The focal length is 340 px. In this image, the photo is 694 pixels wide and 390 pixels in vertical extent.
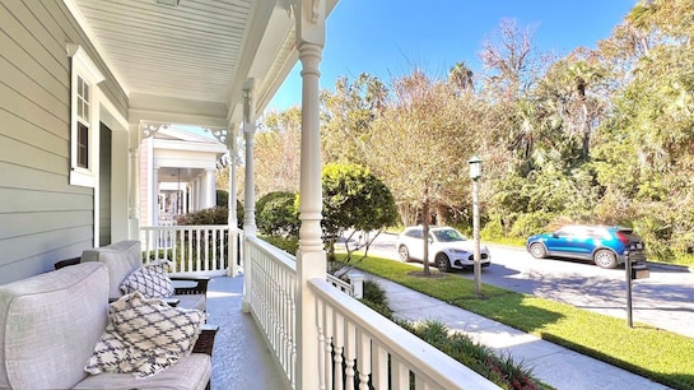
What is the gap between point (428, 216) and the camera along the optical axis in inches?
315

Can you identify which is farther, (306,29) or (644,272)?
(644,272)

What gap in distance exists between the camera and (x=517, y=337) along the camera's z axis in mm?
4406

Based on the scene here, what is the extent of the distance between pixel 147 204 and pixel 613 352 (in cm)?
1009

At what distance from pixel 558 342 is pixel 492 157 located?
6.43 metres

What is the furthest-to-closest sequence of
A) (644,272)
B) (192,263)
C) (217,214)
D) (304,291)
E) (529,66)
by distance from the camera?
1. (529,66)
2. (217,214)
3. (192,263)
4. (644,272)
5. (304,291)

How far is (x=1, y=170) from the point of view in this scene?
6.51ft

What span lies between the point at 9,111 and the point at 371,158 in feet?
22.4

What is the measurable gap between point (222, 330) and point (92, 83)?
282cm

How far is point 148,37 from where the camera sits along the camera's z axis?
11.6 ft

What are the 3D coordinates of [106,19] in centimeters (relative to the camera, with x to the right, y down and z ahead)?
(-215, -157, 324)

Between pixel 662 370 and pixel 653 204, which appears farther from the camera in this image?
pixel 653 204

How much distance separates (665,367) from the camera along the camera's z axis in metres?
3.38

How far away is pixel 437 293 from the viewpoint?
21.1 feet

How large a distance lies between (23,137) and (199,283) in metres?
1.79

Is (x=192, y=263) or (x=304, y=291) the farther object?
(x=192, y=263)

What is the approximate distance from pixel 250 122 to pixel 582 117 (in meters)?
13.4

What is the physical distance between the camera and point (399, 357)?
95cm

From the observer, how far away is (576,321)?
4852 mm

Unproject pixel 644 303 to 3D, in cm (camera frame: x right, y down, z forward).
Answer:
(507, 185, 561)

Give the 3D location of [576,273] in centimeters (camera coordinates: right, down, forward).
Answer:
(551, 188, 801)

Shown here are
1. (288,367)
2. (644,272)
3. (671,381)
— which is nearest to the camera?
(288,367)

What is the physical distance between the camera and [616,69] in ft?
36.1
